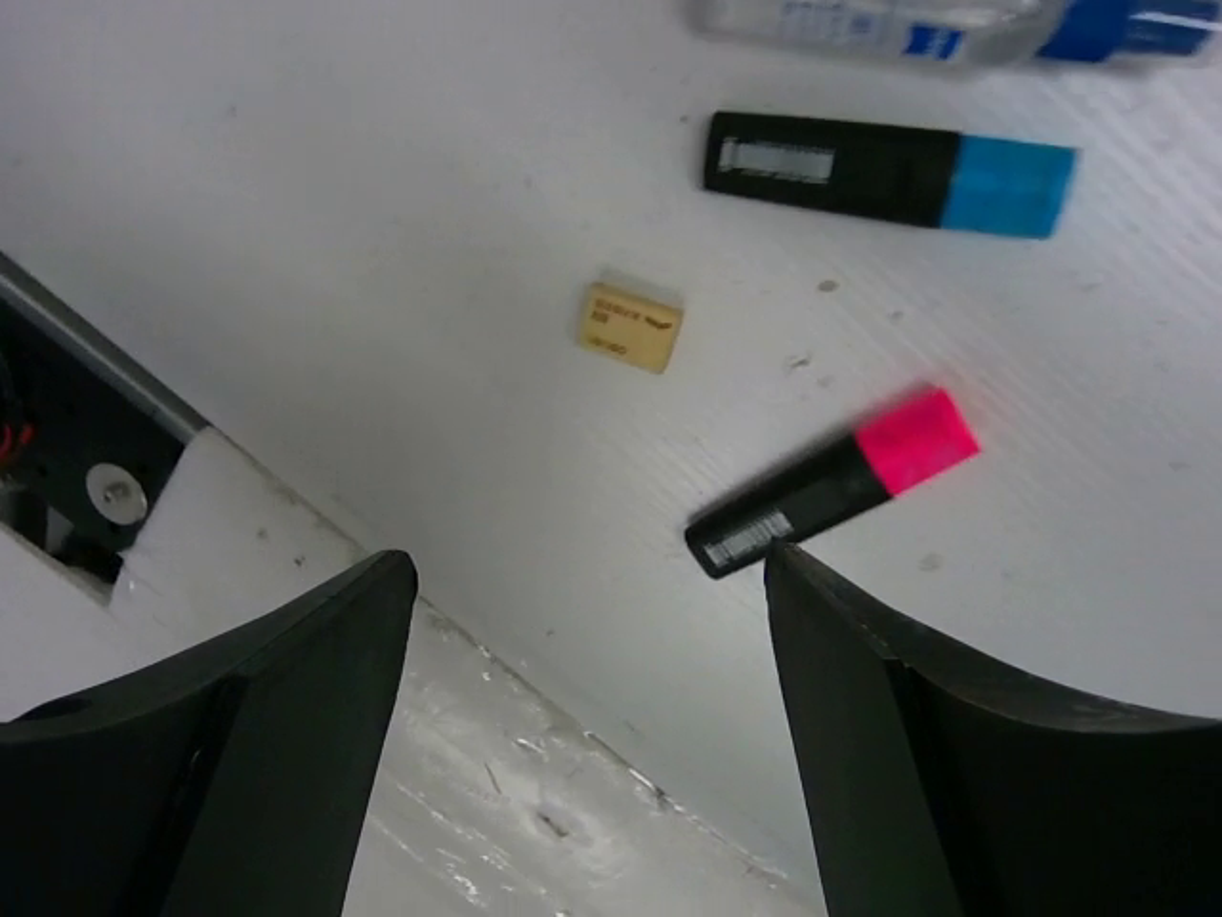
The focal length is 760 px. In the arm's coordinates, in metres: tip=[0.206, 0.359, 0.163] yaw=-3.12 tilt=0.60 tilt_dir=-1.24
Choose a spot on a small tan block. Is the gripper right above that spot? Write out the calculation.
Small tan block: pixel (625, 325)
Where the gripper would land: (674, 406)
Error right in the image ~ -0.015 m
Error up in the image ~ 0.031 m
Image right, in the arm's axes = (cos(yaw), sin(yaw)) = (cos(-3.12), sin(-3.12)) = (-1.000, -0.022)
Image up, in the arm's axes = (-sin(yaw), cos(yaw)) = (0.022, -1.000)
Move = error right * image right + error up * image up = -0.015 * (-1.000, -0.022) + 0.031 * (0.022, -1.000) = (0.016, -0.031) m
Goal = tip + move = (0.206, 0.359) + (0.016, -0.031) = (0.222, 0.328) m
Distance to move = sqrt(0.016**2 + (-0.031)**2) = 0.035 m
Lined up (within 0.02 m)? 0.035 >= 0.02, so no
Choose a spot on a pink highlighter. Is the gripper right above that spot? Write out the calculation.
Pink highlighter: pixel (898, 449)
Where the gripper would land: (674, 406)
Error right in the image ~ 0.076 m
Error up in the image ~ -0.008 m
Image right, in the arm's axes = (cos(yaw), sin(yaw)) = (cos(-3.12), sin(-3.12)) = (-1.000, -0.022)
Image up, in the arm's axes = (-sin(yaw), cos(yaw)) = (0.022, -1.000)
Move = error right * image right + error up * image up = 0.076 * (-1.000, -0.022) + (-0.008) * (0.022, -1.000) = (-0.076, 0.006) m
Goal = tip + move = (0.206, 0.359) + (-0.076, 0.006) = (0.130, 0.365) m
Distance to move = sqrt((-0.076)**2 + 0.006**2) = 0.076 m
Lined up (within 0.02 m)? 0.076 >= 0.02, so no
